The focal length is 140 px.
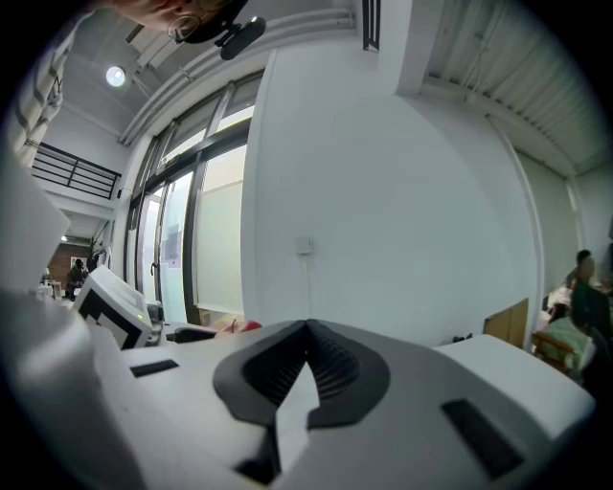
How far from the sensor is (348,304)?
2.162 feet

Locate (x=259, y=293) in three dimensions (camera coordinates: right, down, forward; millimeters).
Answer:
(-265, 258, 750)

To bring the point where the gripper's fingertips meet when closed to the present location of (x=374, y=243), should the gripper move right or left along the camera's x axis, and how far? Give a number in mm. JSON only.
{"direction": "right", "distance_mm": 327}

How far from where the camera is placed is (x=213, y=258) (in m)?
1.22

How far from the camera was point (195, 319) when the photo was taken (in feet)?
3.89

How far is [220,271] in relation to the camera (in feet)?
3.88

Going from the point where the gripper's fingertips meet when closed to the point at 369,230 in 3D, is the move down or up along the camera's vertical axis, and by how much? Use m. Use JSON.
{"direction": "up", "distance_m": 0.132}

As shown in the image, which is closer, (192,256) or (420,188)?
(420,188)

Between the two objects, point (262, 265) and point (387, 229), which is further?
point (262, 265)

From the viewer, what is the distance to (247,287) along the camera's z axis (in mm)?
750

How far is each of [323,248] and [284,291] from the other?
29.7cm

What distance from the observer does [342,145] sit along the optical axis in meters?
0.74

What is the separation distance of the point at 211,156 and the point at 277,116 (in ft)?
3.58

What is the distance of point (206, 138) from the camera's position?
1.32 metres

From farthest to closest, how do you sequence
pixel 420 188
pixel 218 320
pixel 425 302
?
pixel 218 320 → pixel 420 188 → pixel 425 302

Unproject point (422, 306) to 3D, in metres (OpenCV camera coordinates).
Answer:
(0.574, 0.301, 0.580)

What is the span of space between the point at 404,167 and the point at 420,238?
40.3cm

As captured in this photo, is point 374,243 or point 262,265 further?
point 262,265

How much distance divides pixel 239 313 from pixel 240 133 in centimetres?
176.0

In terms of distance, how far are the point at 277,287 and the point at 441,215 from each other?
95.8cm

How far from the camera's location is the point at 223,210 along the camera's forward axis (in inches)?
49.07

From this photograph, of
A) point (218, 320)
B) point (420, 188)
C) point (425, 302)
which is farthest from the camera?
point (218, 320)

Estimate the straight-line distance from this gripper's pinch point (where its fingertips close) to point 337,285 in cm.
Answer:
60.7

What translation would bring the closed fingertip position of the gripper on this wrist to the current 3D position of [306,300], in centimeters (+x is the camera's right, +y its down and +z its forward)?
(0.4, 21.6, 59.4)

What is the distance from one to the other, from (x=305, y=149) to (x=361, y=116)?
46.8 centimetres

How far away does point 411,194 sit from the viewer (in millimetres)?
644

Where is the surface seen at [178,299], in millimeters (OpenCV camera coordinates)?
(-1453, 595, 1260)
